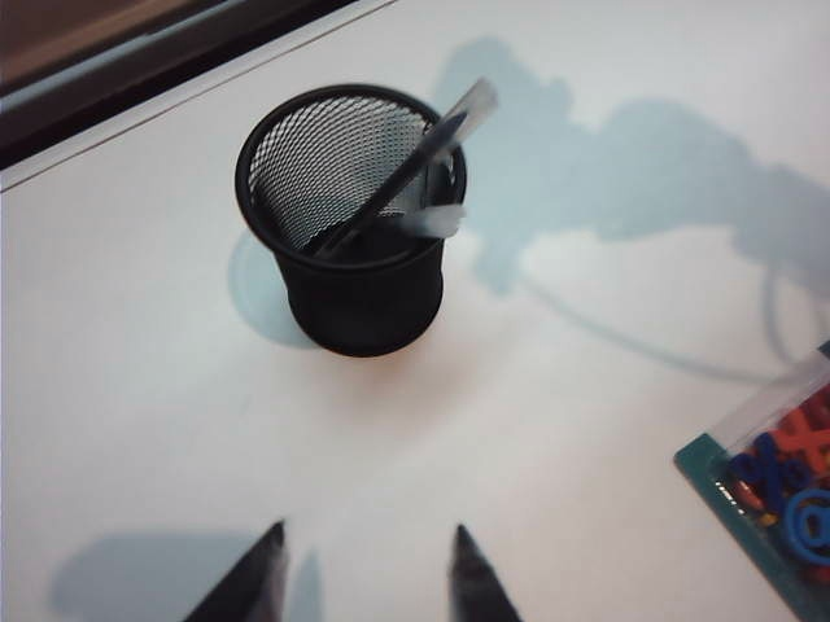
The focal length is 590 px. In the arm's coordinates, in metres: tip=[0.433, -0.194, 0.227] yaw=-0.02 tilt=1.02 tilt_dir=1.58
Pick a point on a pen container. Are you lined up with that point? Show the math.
Pen container: at (353, 277)
Where the gripper would land, going straight down: (420, 610)
Error right in the image ≈ -0.024 m
Error up in the image ≈ 0.108 m
Image right, in the arm's axes = (cos(yaw), sin(yaw)) = (cos(-0.02), sin(-0.02)) = (1.000, -0.020)
Image up, in the arm's axes = (-sin(yaw), cos(yaw)) = (0.020, 1.000)
Move = error right * image right + error up * image up = -0.024 * (1.000, -0.020) + 0.108 * (0.020, 1.000) = (-0.022, 0.108) m
New position = tip + move = (0.433, -0.194) + (-0.022, 0.108) = (0.411, -0.086) m
Length of the move = sqrt((-0.022)^2 + 0.108^2) = 0.110 m
Lined up (within 0.02 m)? 0.110 >= 0.02, so no
